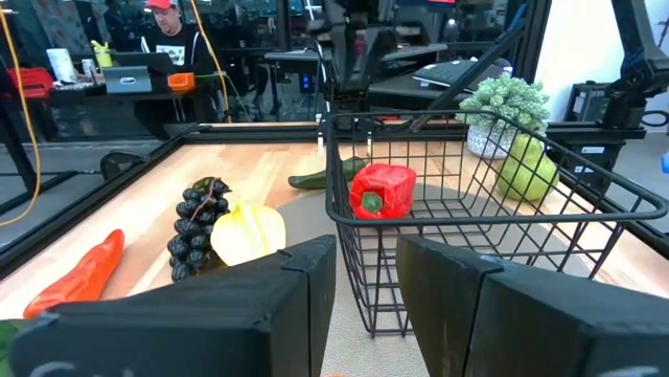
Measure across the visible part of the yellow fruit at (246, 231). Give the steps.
Physical size ≈ 7.3 cm
Opposite edges: (212, 242), (283, 220)
Apparent size = √((283 - 212)² + (242 - 220)²) = 74 px
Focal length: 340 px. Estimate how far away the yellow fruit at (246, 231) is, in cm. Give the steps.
Depth = focal length × physical size / apparent size = 340 × 7.3 / 74 = 33.5 cm
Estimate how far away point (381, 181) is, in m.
0.408
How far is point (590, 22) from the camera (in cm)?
289.8
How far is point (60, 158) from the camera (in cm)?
322.3
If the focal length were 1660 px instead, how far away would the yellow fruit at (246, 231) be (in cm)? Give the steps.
Depth = focal length × physical size / apparent size = 1660 × 7.3 / 74 = 163.8 cm
